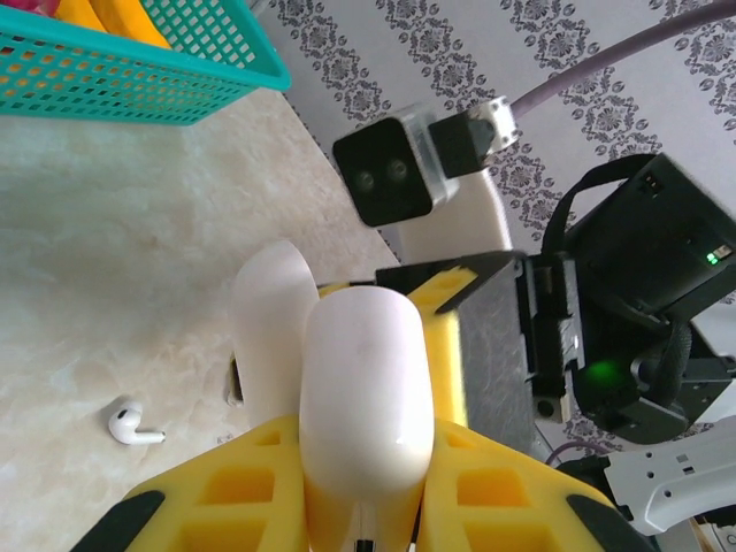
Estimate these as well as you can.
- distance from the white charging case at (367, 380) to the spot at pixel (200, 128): 0.46 m
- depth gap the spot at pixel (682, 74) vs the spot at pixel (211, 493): 0.50 m
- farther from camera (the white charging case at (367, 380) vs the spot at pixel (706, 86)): the spot at pixel (706, 86)
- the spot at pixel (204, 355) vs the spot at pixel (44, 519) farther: the spot at pixel (204, 355)
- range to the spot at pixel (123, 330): 0.28 m
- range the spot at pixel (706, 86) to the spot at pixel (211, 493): 0.72 m
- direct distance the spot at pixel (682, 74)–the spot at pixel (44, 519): 0.75 m
